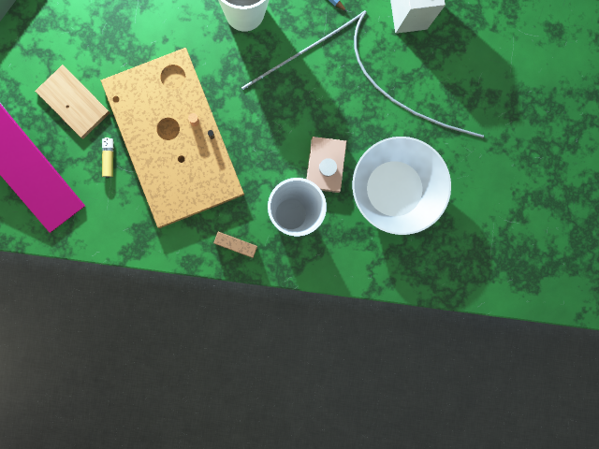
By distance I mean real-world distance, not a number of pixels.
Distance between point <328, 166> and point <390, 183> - 3.4 in
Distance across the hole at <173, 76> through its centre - 1.3 in
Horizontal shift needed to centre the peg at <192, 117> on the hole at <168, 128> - 1.4 in
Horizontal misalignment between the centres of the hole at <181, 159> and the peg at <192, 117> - 2.0 in
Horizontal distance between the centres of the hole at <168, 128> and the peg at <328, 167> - 8.4 in
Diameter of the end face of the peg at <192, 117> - 0.5 in
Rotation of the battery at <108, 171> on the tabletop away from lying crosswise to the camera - 90°
